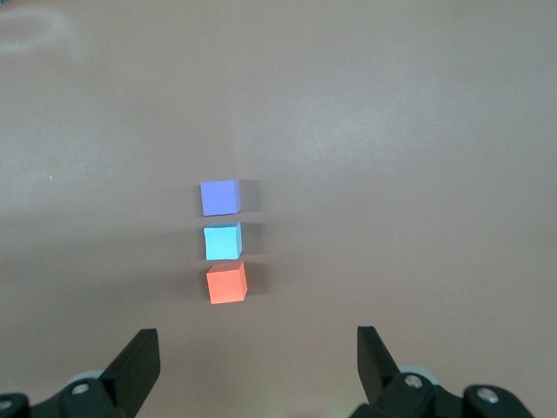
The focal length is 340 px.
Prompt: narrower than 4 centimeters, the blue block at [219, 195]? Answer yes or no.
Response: no

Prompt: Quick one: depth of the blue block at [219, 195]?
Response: 59.9 centimeters

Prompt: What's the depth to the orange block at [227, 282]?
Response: 62.6 centimeters

